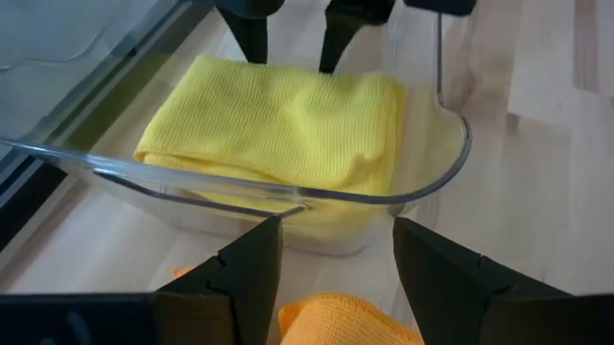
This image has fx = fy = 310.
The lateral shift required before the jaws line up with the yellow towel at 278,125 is 2.8 cm to the left.
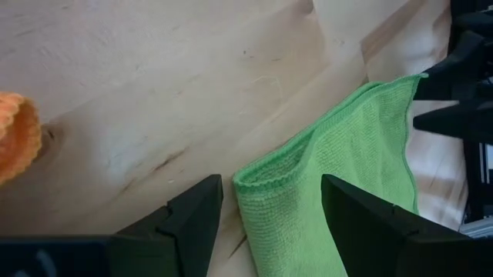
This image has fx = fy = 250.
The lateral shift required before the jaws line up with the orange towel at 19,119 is 7.1 cm to the left.
